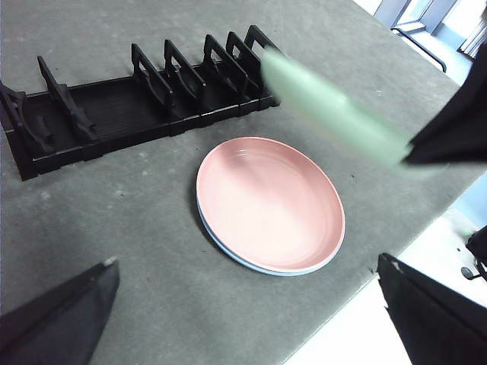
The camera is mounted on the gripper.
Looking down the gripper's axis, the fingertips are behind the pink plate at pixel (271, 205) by 320 mm.
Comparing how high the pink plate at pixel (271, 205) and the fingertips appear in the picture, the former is higher.
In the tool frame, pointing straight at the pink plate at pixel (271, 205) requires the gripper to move down.
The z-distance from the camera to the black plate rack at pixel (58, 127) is 438 mm.
